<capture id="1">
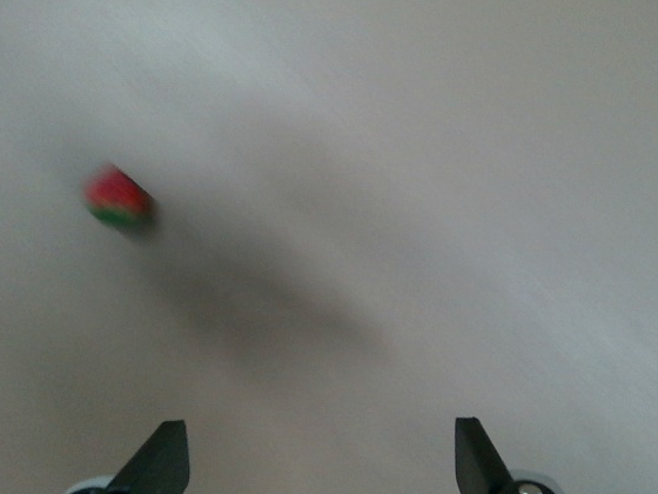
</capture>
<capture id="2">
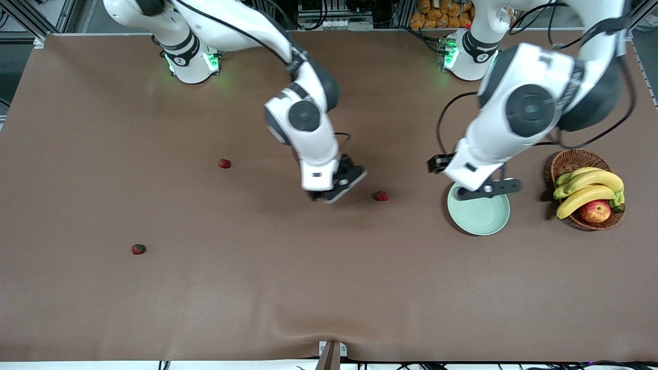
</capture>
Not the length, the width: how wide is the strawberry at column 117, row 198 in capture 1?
around 3.3 cm

